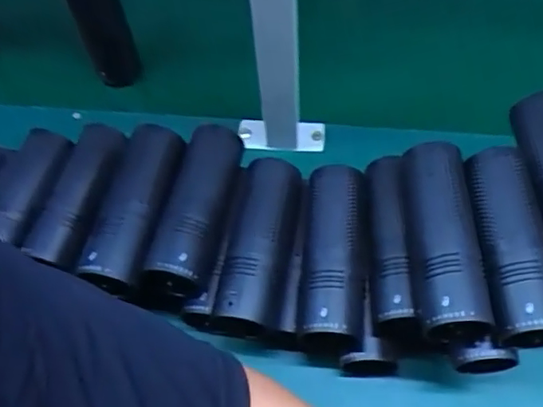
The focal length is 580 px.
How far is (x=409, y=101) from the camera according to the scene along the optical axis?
1.046 m

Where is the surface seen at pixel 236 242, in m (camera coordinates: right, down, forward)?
(-0.031, 0.035, 0.523)

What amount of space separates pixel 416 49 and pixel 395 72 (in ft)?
0.261

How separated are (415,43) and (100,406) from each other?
0.756m

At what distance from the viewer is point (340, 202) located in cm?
52.3

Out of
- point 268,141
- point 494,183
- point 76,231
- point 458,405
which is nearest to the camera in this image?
point 494,183

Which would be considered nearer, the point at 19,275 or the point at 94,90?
the point at 19,275

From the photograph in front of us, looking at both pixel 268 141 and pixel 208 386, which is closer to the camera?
pixel 208 386

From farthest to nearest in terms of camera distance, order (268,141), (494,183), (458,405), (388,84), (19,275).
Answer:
(388,84) → (268,141) → (458,405) → (494,183) → (19,275)

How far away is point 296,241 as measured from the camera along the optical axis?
0.509m

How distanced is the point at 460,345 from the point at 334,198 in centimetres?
16.7

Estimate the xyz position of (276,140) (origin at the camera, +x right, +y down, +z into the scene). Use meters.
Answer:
(0.006, -0.077, 0.712)

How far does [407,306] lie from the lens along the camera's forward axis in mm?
464

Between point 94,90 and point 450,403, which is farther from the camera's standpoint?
point 94,90

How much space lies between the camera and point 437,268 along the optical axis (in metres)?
0.437

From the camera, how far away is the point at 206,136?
0.584 meters

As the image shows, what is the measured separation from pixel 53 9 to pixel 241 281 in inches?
16.68

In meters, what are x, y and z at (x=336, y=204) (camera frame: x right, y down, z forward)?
(0.060, 0.001, 0.524)

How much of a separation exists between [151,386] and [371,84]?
82.1 cm

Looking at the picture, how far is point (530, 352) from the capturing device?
0.553m

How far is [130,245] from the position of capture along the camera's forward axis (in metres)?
0.536

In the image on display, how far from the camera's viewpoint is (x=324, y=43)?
966mm

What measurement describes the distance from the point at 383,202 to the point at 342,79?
0.573 m
